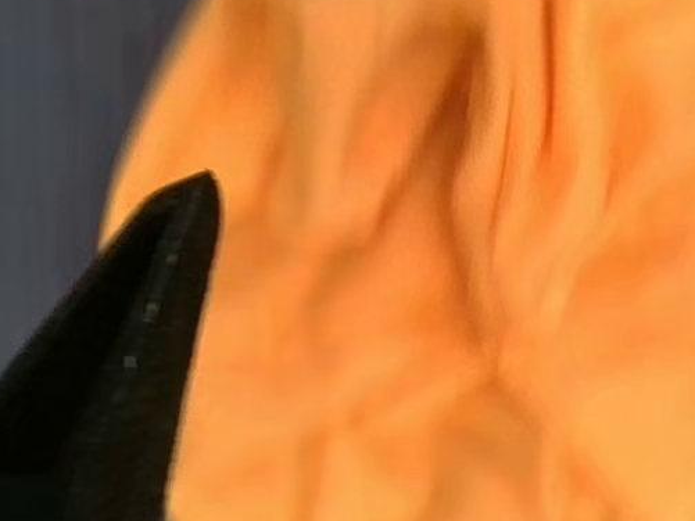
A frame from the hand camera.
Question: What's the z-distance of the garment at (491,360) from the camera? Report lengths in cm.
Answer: It's 19.7 cm away.

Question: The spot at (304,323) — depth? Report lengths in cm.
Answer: 19.4 cm.

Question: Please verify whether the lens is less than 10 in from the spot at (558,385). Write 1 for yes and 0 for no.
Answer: 1

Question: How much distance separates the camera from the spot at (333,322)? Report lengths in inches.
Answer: It's roughly 7.7 in from the lens.

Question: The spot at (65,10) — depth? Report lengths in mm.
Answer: 184 mm, roughly.

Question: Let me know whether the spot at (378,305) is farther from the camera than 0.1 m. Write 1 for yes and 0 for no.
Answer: 1

